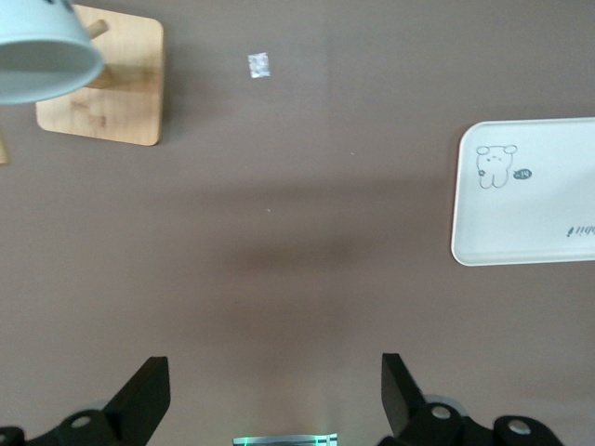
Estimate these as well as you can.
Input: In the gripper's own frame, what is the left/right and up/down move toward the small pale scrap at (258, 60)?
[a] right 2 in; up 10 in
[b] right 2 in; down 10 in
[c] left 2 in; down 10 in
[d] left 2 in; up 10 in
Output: d
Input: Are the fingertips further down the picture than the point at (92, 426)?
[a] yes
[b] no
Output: b
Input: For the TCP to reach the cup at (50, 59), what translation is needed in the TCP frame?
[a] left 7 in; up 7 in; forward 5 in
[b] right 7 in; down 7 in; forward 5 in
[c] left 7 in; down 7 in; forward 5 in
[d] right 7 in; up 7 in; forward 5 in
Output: a
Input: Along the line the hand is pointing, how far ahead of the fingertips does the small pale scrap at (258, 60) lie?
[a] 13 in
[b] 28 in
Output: a
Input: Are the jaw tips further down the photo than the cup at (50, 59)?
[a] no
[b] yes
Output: b
